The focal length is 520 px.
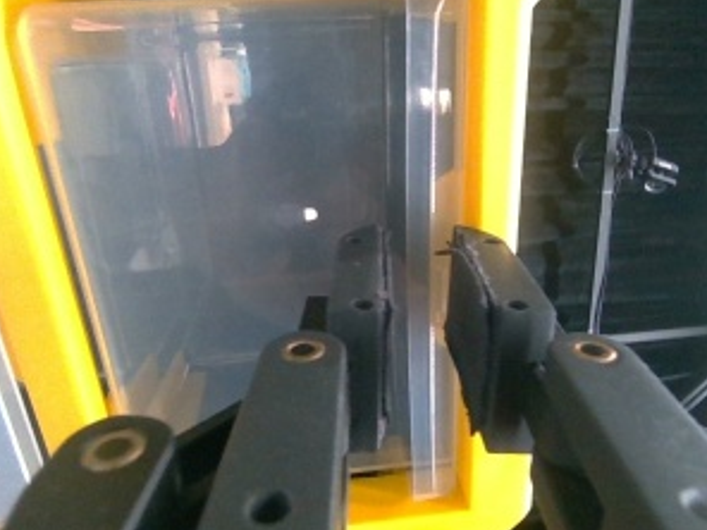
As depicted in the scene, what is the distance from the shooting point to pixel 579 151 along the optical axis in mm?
1832

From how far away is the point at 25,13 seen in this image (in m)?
0.094

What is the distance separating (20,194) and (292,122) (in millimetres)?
54

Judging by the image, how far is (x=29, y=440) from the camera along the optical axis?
112 mm

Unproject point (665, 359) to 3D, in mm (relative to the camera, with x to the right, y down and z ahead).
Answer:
(1278, 387, 2067)

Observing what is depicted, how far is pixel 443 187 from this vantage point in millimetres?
89

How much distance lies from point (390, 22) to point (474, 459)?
0.090 meters

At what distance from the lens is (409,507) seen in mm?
131

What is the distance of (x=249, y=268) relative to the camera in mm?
99

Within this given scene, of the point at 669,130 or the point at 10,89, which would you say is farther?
the point at 669,130

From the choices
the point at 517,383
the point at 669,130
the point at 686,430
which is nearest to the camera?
the point at 686,430

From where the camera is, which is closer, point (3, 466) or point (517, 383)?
point (517, 383)

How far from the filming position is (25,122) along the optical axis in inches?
3.92

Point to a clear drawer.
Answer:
[230, 187]

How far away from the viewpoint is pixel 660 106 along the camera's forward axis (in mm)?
1806

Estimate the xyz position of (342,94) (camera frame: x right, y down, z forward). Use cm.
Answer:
(-0.2, -2.9, 8.8)

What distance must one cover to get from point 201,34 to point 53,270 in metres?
0.057

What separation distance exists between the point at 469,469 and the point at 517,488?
11 mm
